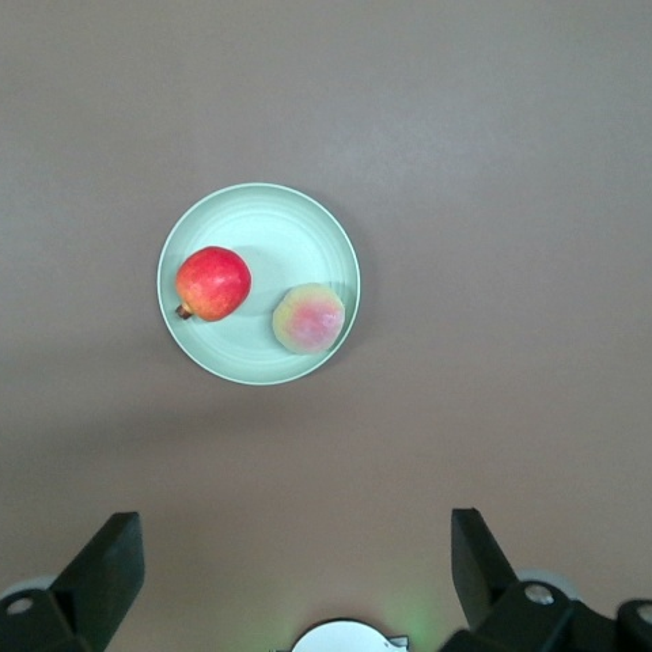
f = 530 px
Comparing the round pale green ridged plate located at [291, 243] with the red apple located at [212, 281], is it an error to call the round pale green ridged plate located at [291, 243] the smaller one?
Yes.
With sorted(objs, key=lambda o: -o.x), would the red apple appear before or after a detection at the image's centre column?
After.
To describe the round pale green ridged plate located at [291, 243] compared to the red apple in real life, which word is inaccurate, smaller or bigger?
Smaller.
